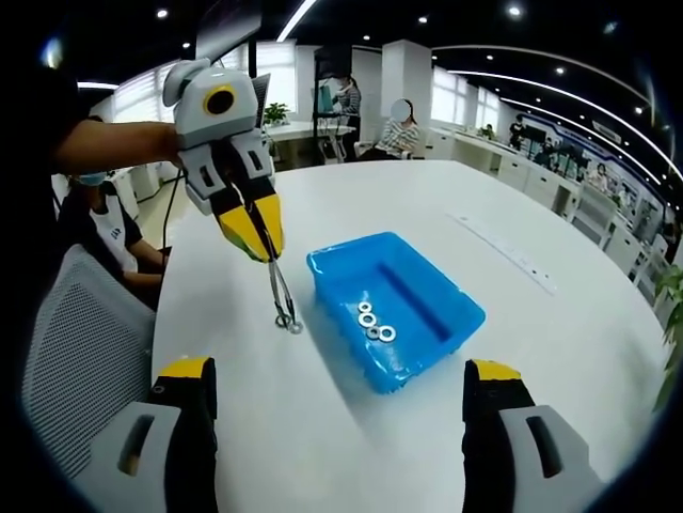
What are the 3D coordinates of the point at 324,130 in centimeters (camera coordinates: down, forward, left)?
(-128.2, 194.6, 18.8)

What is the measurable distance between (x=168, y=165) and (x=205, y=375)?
487.4 cm

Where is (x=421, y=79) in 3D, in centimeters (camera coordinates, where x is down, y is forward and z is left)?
(-350.3, 310.5, -148.1)

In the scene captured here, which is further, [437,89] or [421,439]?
[437,89]

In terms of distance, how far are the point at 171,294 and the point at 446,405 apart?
372 millimetres

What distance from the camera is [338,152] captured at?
2.218 metres

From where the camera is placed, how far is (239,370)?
188 mm

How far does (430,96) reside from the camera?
3.378 m

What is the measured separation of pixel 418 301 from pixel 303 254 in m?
0.181

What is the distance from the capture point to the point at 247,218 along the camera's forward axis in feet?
0.505

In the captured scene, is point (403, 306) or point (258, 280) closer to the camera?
point (403, 306)

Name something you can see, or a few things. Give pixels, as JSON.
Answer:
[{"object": "tweezers", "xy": [280, 286]}]

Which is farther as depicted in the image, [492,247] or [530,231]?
[530,231]

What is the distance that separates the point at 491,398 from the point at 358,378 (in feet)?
0.480

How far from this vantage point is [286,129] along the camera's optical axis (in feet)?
6.791

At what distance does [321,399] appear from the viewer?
0.173 metres

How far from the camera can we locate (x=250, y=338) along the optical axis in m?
0.220

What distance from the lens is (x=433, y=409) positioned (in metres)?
0.161
